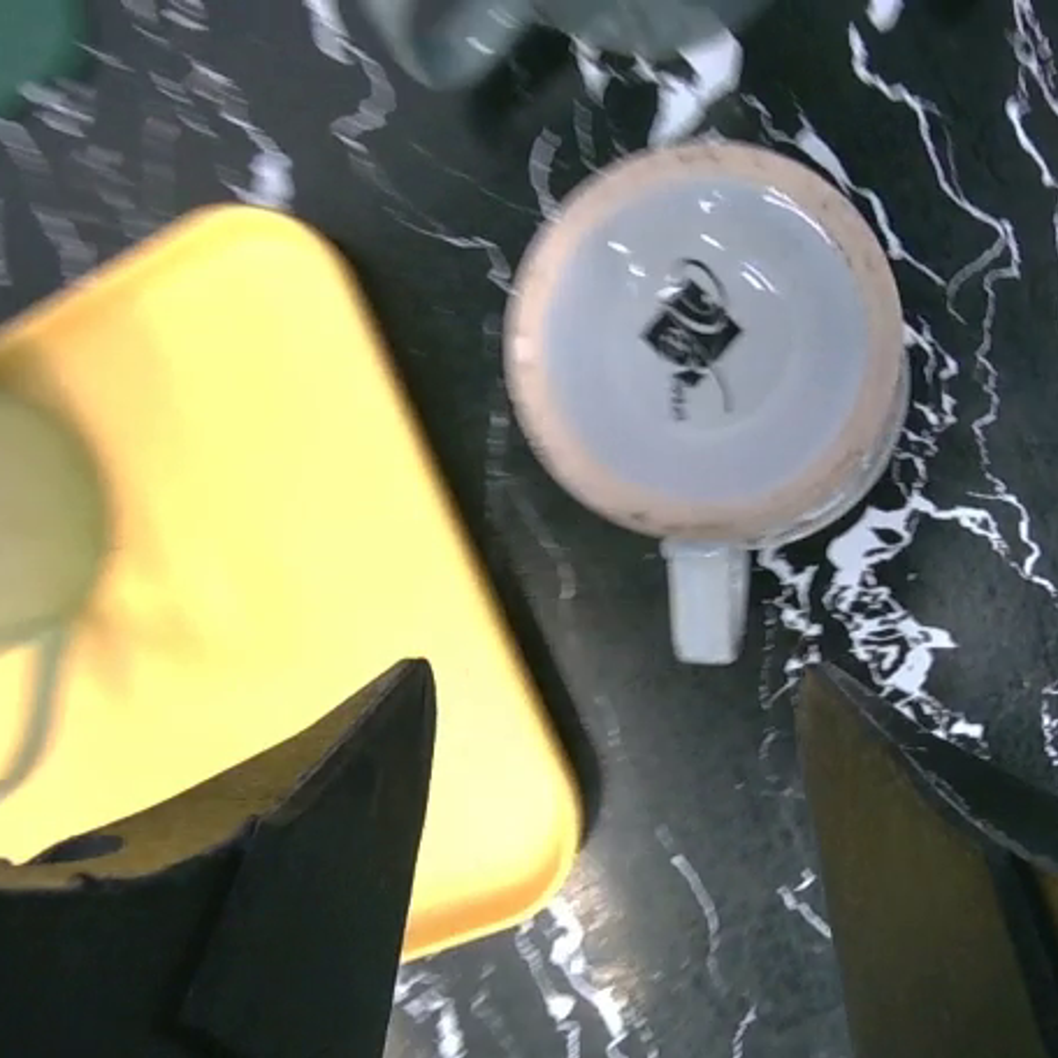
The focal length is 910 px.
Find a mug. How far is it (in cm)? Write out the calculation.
Location: (706, 335)
Edges: (564, 486), (887, 263)
Size in pixels = √((887 − 564)² + (486 − 263)²) = 393 px
Actual size ≈ 6.5 cm
Depth = focal length × actual size ÷ size in pixels = 910 × 6.5 ÷ 393 = 15.1 cm
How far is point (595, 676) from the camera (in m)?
0.263
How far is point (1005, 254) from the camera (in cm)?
22.9
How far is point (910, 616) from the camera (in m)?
0.244
